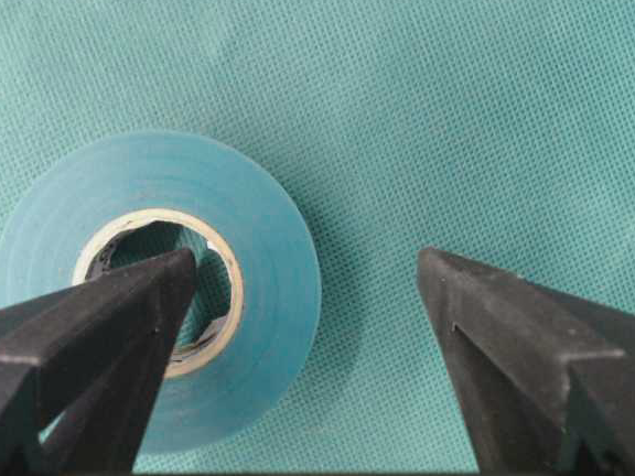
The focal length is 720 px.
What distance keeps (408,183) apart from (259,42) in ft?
0.163

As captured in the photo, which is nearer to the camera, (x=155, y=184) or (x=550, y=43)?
(x=155, y=184)

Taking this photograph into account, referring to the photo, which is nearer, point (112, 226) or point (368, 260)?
point (112, 226)

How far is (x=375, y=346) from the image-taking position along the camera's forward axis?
176 mm

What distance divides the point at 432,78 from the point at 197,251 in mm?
71

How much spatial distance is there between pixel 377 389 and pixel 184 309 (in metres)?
0.053

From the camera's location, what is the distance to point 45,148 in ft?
0.558

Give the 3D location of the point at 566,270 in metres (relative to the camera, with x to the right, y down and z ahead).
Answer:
(0.062, 0.008, 0.179)

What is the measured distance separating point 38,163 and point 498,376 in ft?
0.380

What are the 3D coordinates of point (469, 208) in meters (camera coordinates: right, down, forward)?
(0.037, -0.007, 0.177)

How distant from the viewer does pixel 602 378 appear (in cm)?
8.2

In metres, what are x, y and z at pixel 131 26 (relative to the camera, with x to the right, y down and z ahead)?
(-0.044, -0.051, 0.171)

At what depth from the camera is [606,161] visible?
17.8cm

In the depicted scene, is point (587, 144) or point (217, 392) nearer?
point (217, 392)

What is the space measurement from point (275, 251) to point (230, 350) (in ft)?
0.079

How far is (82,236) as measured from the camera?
0.507 ft

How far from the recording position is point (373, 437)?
0.580ft

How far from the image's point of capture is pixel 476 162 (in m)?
0.177

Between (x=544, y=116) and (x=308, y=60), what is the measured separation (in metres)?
0.059

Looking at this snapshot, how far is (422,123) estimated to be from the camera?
17.6 cm

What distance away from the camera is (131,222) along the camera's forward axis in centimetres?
15.6
